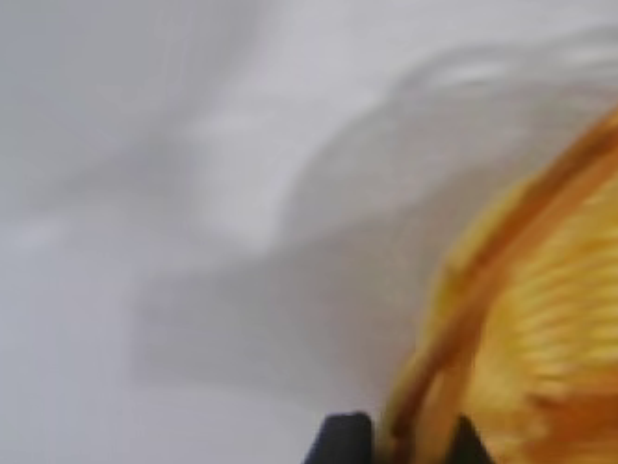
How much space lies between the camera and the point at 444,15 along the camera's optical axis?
197 mm

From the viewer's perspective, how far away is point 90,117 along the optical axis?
188 millimetres

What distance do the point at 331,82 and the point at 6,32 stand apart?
6.1 centimetres

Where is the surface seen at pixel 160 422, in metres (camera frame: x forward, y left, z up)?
(0.196, 0.030, -0.038)

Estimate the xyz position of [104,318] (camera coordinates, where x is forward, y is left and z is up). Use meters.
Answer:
(0.192, 0.040, -0.017)

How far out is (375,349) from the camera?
8.00 inches

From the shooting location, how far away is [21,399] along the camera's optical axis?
19.1 centimetres

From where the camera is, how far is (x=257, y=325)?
0.198m

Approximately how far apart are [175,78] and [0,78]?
0.031m

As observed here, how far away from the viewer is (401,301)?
20.3 centimetres

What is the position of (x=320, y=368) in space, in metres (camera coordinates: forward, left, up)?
(0.201, -0.002, -0.029)

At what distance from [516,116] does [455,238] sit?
0.096 feet

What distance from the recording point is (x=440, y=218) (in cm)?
20.3

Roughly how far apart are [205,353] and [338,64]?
0.211 feet

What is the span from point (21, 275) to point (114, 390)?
29 mm

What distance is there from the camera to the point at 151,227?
192 millimetres

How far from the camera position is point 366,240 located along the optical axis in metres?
0.200

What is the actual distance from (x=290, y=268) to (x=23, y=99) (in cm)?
6.0
